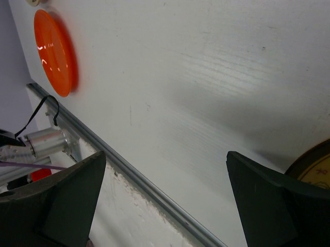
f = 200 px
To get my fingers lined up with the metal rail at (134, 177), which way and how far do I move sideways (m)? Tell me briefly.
0.050 meters to the left, approximately.
